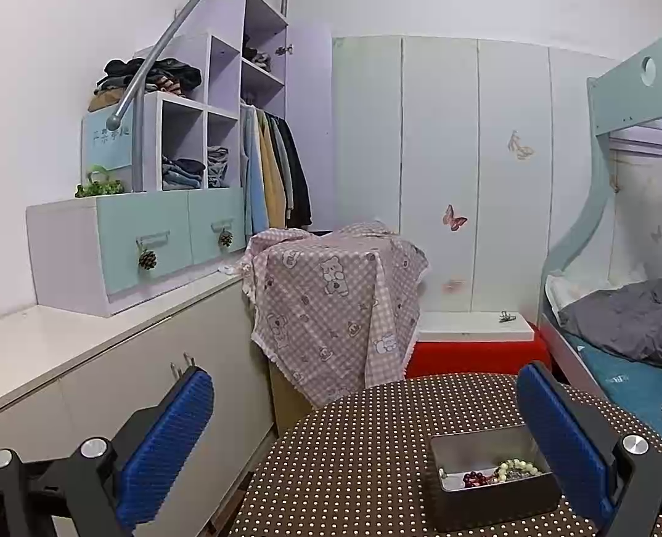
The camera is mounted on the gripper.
Seen from the camera, point (65, 165) lies at a depth of ninety-nine centimetres.
The scene depth at point (254, 300) is one hundred thirty centimetres.
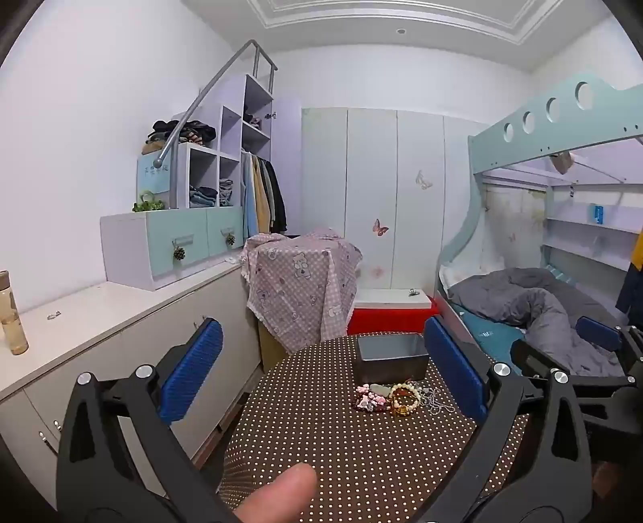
Seen from the camera, point (405, 199) lies at a depth of one hundred eighty-two centimetres.
The scene depth at point (419, 298) is one hundred seventy centimetres.
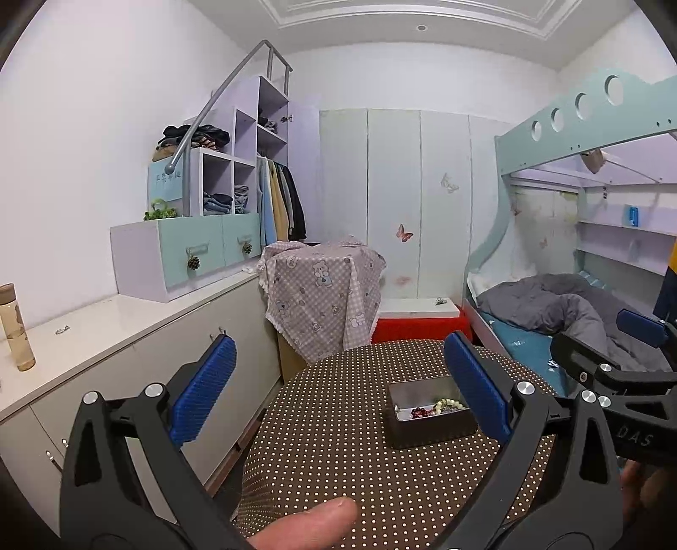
Seen from the camera, point (467, 174) lies at a depth of one hundred seventy-one centimetres.
The scene depth at point (498, 383) is seven centimetres.
